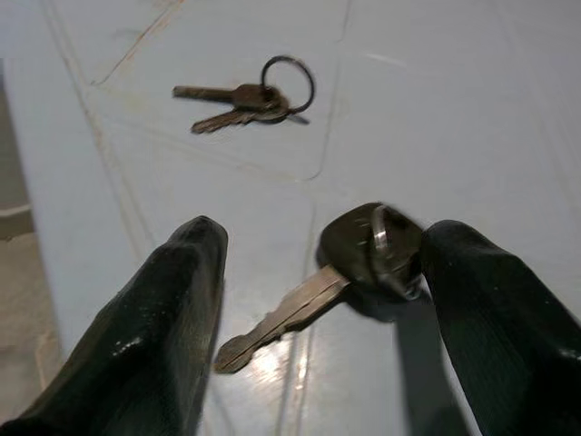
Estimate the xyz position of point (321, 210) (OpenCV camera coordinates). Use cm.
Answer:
(1.2, -0.1, 14.2)

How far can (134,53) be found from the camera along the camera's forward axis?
7.53 inches

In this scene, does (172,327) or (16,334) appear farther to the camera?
(16,334)

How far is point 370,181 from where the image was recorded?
0.155 m

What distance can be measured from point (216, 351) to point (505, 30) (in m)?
0.313

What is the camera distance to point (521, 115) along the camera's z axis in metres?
0.207

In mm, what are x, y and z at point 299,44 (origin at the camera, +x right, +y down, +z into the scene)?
(6, -99, 218)

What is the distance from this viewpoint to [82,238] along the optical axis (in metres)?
0.120

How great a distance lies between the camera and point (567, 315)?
0.060 m

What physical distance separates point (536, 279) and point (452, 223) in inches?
1.21

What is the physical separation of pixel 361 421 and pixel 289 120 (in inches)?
4.94

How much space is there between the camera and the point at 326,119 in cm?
17.6

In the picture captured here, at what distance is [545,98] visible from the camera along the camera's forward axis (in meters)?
0.223

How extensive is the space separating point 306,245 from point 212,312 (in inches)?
1.84

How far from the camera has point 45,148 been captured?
14.3 centimetres

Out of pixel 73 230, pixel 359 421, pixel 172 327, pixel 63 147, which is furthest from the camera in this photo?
pixel 63 147

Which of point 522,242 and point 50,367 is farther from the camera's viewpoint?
point 50,367

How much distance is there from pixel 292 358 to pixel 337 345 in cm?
1.4

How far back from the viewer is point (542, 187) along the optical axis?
16.9 centimetres

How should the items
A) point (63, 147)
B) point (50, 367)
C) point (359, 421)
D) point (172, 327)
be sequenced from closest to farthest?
1. point (172, 327)
2. point (359, 421)
3. point (63, 147)
4. point (50, 367)

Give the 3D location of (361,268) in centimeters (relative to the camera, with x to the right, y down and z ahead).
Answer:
(2.1, 1.7, 10.9)

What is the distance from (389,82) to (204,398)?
183mm

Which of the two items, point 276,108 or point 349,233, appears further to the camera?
point 276,108
